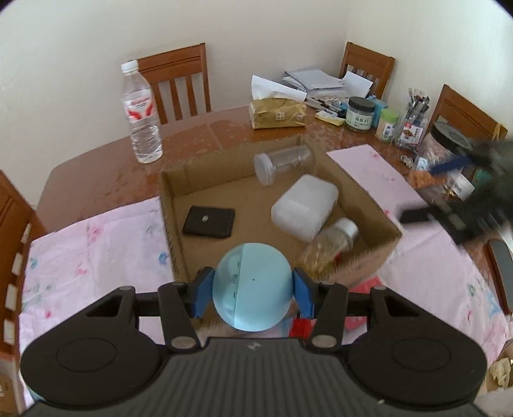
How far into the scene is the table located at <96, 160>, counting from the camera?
495mm
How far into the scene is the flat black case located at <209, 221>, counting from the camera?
329mm
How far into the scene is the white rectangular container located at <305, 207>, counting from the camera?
290mm
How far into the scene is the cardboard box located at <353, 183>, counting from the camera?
305mm
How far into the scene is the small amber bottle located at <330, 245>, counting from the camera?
265mm
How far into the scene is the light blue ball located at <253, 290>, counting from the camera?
130mm
